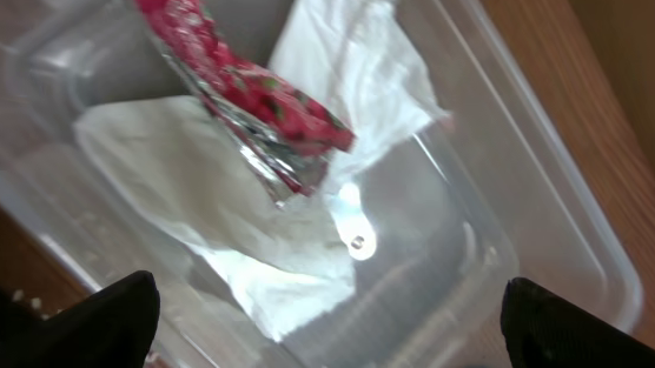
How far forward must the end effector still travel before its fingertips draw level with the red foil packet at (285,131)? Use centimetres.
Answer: 11.2 centimetres
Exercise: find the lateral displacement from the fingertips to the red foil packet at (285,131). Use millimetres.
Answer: 23 millimetres left
